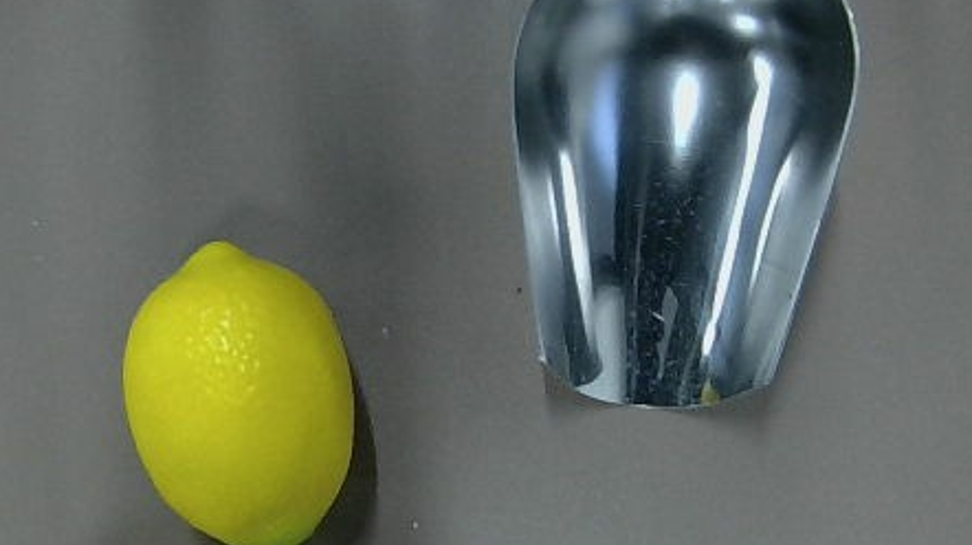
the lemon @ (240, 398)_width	7.0 cm
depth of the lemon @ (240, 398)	27.5 cm
